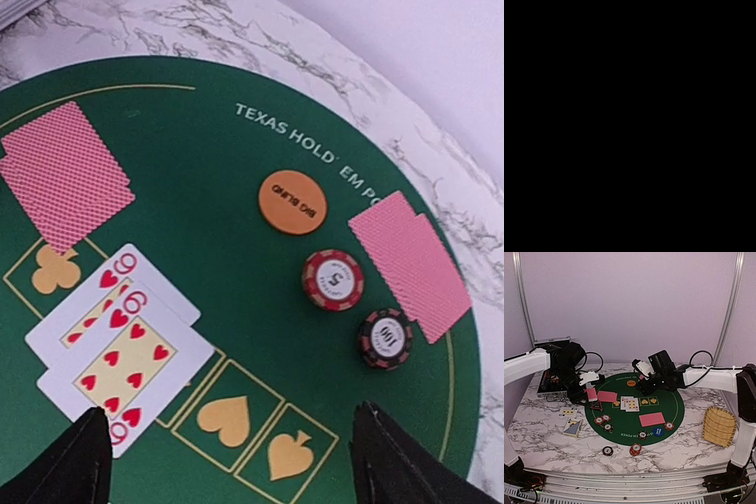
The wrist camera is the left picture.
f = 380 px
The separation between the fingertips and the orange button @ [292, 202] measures 7.4 in.
